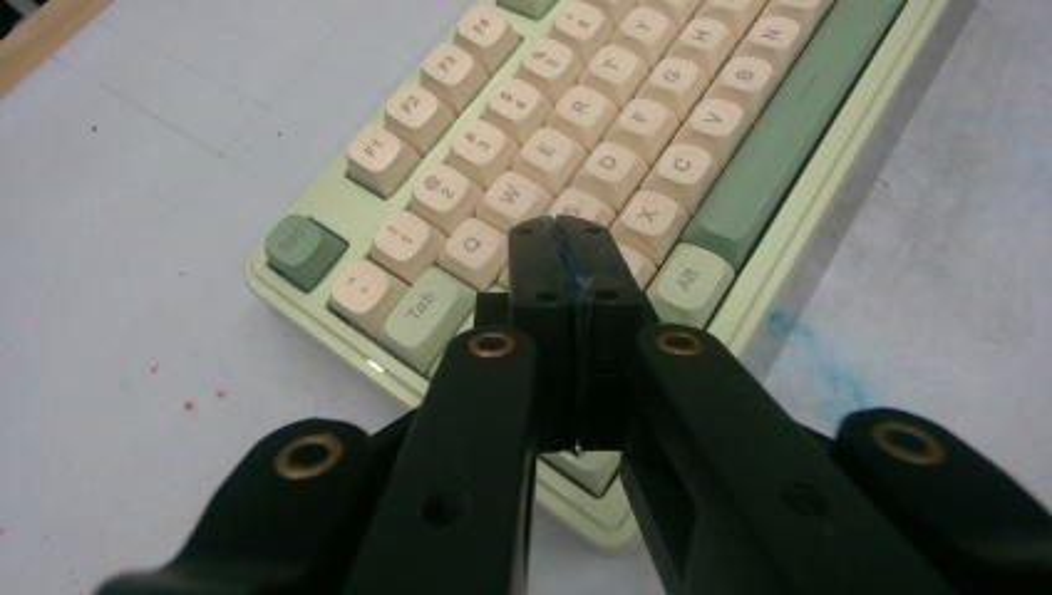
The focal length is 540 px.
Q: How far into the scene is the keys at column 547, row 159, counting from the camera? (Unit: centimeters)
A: Approximately 16.2 centimeters.
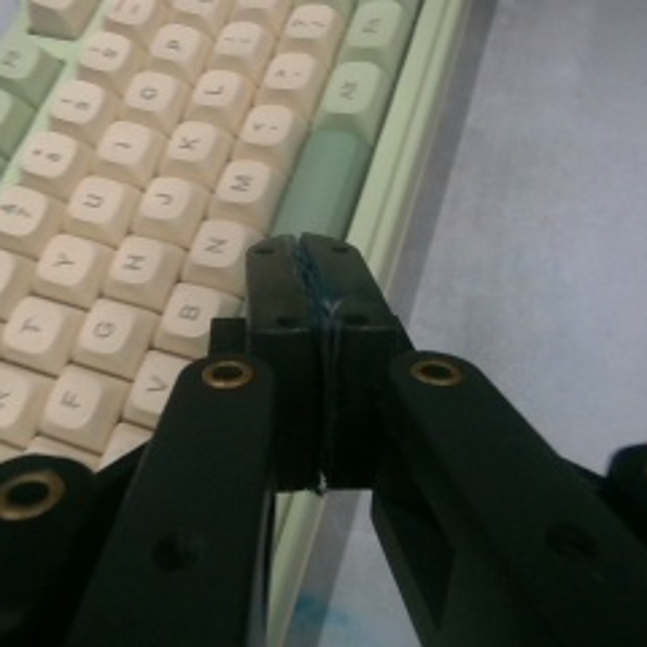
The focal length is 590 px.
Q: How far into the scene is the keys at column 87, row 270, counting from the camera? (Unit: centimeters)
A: Approximately 15.0 centimeters.
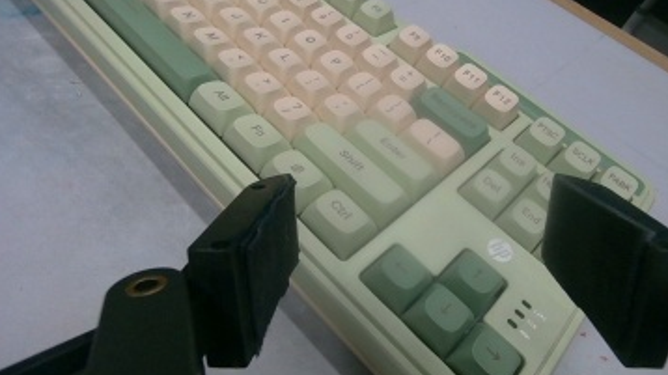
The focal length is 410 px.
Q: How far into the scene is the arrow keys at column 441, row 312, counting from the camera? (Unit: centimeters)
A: Approximately 12.7 centimeters.
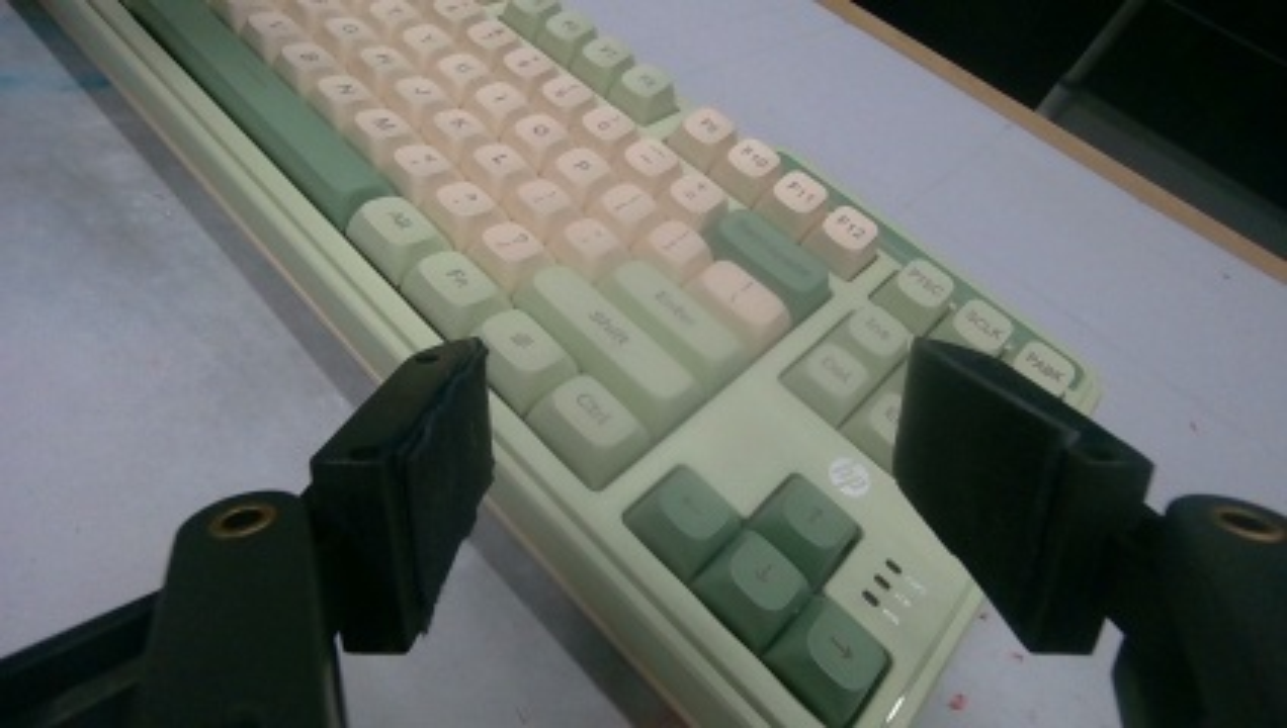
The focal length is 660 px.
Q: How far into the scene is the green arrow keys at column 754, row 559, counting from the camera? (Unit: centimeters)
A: Approximately 12.9 centimeters.
